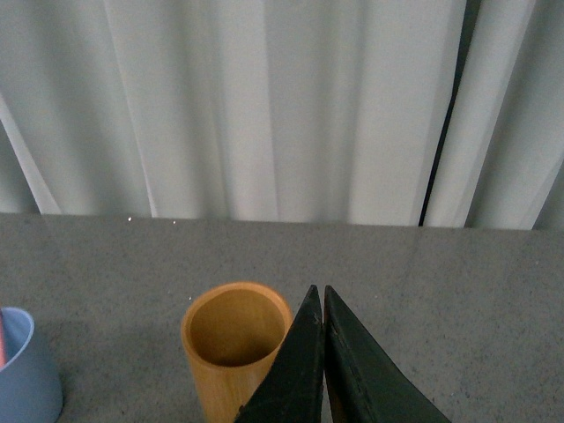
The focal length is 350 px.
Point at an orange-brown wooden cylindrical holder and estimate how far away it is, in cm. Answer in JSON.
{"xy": [233, 330], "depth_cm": 29.9}
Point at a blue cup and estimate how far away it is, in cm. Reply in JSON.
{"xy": [30, 383], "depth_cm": 27.7}
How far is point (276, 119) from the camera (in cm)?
49.0
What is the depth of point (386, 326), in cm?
40.8
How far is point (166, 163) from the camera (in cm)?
54.5
